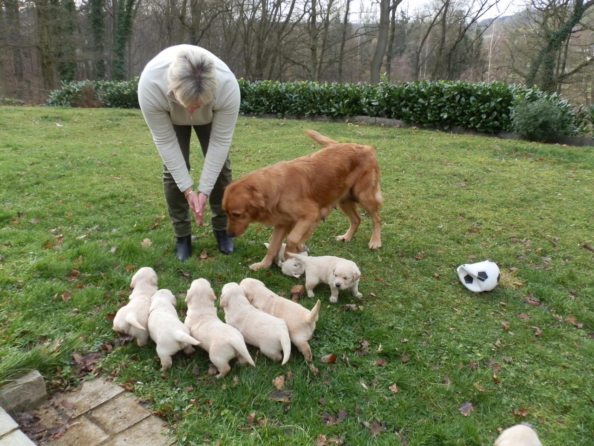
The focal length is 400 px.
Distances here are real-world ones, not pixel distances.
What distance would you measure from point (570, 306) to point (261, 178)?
11.2ft

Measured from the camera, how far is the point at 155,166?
8791mm

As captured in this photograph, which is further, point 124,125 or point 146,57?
point 146,57

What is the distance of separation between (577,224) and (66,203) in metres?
7.89

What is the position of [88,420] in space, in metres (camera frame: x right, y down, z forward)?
(-1.32, 1.25, 2.53)

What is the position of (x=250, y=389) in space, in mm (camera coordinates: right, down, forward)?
(-328, 1173, 2817)

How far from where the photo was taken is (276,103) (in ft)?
55.9

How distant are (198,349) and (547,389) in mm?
2703

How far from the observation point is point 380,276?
15.0 feet

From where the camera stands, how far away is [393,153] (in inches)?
413

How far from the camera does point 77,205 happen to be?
613 cm

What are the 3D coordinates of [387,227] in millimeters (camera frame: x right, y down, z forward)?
(1354, 70, 5980)

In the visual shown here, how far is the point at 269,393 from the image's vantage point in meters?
2.83

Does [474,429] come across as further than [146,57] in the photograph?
No

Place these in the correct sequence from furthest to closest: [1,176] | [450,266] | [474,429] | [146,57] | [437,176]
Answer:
[146,57] > [437,176] > [1,176] > [450,266] > [474,429]

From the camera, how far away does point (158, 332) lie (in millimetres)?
2983

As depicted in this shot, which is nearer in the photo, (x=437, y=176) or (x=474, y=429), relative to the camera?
(x=474, y=429)

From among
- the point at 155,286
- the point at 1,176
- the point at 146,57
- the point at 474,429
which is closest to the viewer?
the point at 474,429

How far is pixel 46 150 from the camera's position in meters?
9.64

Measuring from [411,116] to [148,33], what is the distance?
3267 centimetres

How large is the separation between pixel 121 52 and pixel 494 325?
3112 centimetres

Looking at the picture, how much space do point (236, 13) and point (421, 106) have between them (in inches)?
880

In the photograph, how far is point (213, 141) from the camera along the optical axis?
425cm
